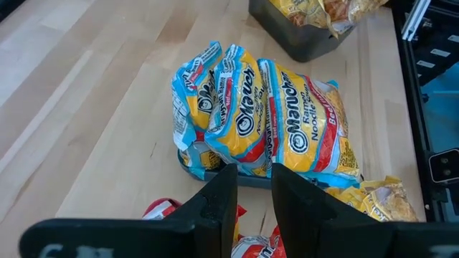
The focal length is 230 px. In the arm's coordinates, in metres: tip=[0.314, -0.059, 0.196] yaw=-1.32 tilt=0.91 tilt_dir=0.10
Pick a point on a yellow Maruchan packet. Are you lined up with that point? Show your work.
Yellow Maruchan packet: pixel (308, 145)
Where the gripper would land if it went straight down: (210, 232)
Gap right in the picture ≈ 0.078 m
Gap up in the picture ≈ 0.062 m
Picture right, in the arm's axes = (cos(yaw), sin(yaw)) = (cos(-1.32), sin(-1.32)) = (0.248, -0.969)
Picture up, in the arm's axes = (-sin(yaw), cos(yaw)) = (0.969, 0.248)
Move = gap right × picture right + gap up × picture up = 0.078 × (0.248, -0.969) + 0.062 × (0.969, 0.248) = (0.079, -0.060) m
Goal = tip + move = (0.314, -0.059) + (0.079, -0.060) = (0.393, -0.119) m
Length of the move = √(0.079² + (-0.060)²) = 0.099 m
Lined up (within 0.02 m)? 0.099 ≥ 0.02, so no
